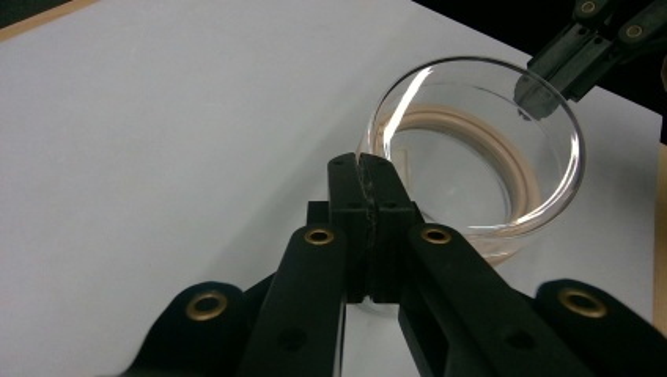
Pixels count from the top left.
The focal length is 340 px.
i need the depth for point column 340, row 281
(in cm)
~6 centimetres
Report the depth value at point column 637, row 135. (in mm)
~334 millimetres
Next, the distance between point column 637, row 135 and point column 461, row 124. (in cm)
~29 centimetres
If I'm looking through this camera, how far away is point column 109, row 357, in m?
~0.16 metres
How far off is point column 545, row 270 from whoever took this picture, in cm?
~23 centimetres
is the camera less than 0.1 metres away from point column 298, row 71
no
